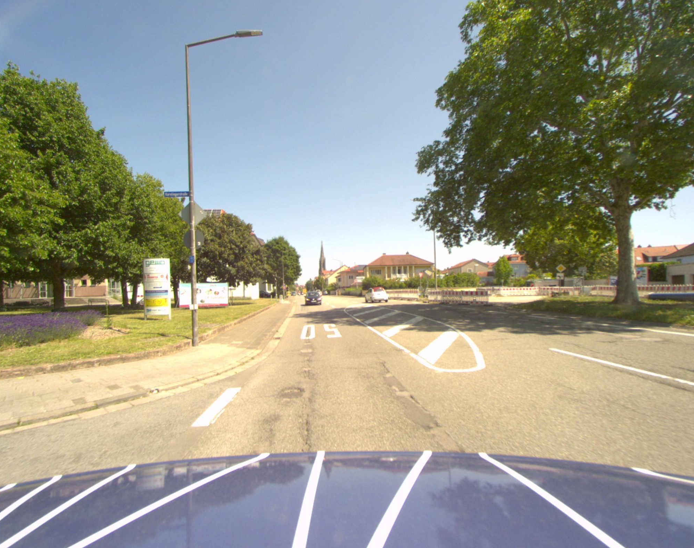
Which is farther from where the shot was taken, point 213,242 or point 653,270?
point 653,270

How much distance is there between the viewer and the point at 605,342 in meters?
8.70

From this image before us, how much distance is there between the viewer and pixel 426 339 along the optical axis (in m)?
10.1

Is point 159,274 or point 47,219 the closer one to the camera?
point 47,219

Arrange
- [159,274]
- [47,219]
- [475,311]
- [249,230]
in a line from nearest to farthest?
[47,219], [159,274], [475,311], [249,230]

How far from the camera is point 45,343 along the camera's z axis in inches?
290

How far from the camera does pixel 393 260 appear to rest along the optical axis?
75830mm

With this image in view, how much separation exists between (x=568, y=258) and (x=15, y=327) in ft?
181

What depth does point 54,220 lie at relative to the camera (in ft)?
37.1

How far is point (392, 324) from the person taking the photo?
14213mm

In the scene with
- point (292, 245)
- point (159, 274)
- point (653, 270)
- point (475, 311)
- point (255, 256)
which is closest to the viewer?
point (159, 274)

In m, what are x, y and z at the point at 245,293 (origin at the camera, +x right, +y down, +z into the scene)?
(-16.26, 3.06, 48.76)

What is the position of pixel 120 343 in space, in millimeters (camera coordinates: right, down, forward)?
(-6297, 1929, 8121)

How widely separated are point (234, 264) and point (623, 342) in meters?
30.0

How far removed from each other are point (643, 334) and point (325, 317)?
13.5 metres

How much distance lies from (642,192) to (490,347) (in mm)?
11961

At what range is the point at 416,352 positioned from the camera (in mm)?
8147

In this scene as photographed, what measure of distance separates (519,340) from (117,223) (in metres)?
18.8

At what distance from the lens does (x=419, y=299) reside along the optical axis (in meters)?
34.3

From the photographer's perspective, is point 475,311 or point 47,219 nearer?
point 47,219

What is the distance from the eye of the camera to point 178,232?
75.8 feet

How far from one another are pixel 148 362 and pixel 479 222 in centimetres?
1696

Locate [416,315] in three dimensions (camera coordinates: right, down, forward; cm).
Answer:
(373, 231, 1751)
